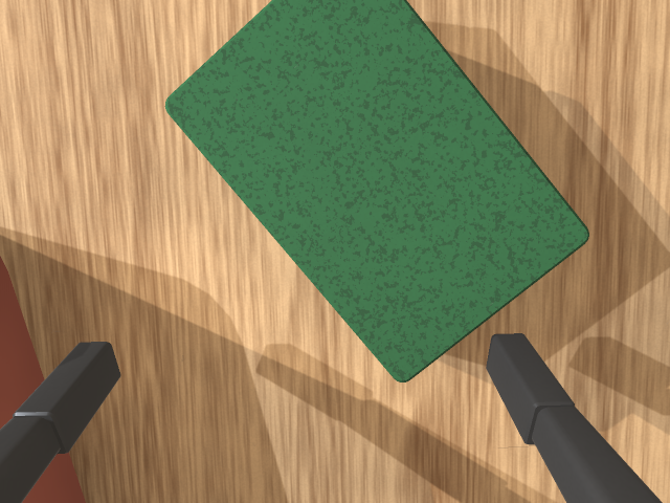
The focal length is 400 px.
Q: Report the depth value at the sponge located at (377, 171). Answer in a sentence.
A: It's about 103 mm away.
Q: the point at (299, 2) vs the point at (192, 214), which is further away
Tell me briefly.
A: Probably the point at (192, 214).
Q: Judging from the image, how far is the point at (411, 265) from the sponge located at (377, 171)? Tell me briefly.
A: Around 26 mm, point to point.
